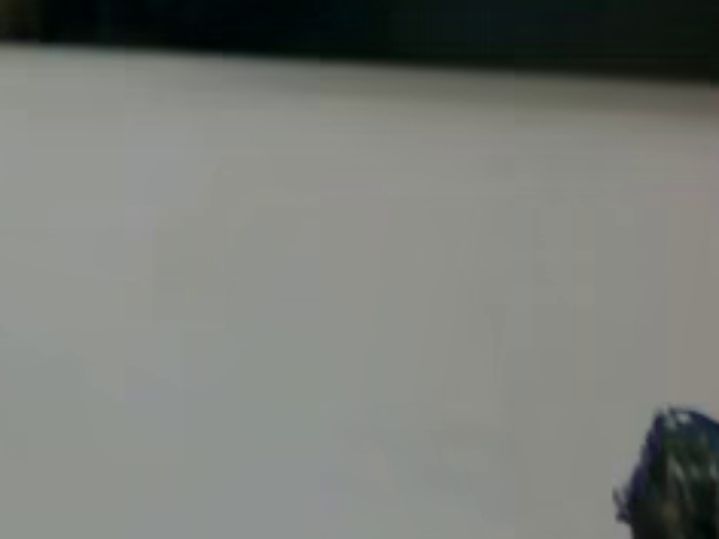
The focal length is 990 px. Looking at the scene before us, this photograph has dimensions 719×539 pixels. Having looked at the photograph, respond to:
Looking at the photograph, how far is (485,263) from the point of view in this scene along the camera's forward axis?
649mm

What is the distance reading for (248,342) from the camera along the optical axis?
0.637m

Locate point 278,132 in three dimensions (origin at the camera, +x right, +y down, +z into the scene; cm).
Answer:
(-5.1, -8.6, 62.5)

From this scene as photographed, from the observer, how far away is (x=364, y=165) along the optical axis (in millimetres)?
634

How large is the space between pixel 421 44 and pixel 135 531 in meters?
0.365

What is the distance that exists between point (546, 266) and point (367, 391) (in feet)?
0.439

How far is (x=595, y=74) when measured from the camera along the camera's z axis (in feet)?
2.163

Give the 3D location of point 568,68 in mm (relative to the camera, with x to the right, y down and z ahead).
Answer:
(126, -127, 659)

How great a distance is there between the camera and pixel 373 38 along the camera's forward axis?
2.131 ft

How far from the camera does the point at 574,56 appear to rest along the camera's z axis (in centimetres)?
66.2

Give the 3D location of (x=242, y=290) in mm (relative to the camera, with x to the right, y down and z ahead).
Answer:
(-75, 14, 633)

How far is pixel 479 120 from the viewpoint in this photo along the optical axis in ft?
2.098

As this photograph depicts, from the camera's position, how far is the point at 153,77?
612mm

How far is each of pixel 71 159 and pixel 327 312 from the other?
18.9 cm

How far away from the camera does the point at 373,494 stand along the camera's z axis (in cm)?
65.7

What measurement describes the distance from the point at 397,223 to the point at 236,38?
0.520ft

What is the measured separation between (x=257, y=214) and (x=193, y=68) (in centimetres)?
10.1

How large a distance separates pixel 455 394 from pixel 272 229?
0.496 feet

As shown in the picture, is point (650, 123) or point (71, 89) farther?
point (650, 123)
